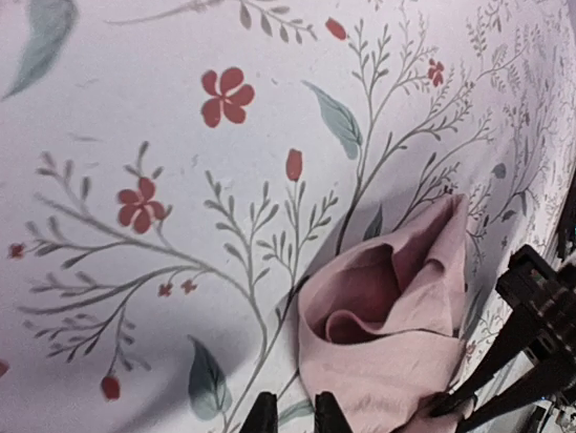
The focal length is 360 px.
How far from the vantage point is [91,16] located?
0.217ft

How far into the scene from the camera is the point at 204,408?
0.325 ft

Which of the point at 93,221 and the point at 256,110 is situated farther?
the point at 256,110

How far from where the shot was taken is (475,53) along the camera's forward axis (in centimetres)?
16.7

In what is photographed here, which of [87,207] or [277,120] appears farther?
[277,120]

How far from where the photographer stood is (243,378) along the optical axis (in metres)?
0.107

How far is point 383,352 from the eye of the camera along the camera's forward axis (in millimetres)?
133

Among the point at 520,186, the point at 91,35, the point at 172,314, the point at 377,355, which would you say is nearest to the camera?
the point at 91,35

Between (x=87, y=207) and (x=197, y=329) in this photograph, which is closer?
(x=87, y=207)

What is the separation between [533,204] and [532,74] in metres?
0.110

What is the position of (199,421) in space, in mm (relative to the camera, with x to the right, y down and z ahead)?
(-28, 65, 99)

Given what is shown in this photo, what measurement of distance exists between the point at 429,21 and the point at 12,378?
0.199 m

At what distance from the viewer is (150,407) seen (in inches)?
3.49

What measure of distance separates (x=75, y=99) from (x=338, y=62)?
0.265 ft

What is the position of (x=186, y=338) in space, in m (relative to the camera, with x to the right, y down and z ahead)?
(-0.028, 0.034, 0.093)

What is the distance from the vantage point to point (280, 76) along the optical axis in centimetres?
9.9

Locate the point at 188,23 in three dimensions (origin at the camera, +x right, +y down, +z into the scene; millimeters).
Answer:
(-26, -49, 81)

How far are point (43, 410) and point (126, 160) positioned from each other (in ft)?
0.229

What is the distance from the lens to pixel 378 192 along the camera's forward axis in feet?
0.427

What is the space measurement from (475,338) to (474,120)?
149 mm

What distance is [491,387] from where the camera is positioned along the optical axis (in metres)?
0.275

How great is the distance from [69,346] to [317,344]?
78mm

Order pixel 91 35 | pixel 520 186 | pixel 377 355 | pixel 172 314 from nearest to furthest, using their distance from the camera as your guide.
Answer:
pixel 91 35, pixel 172 314, pixel 377 355, pixel 520 186
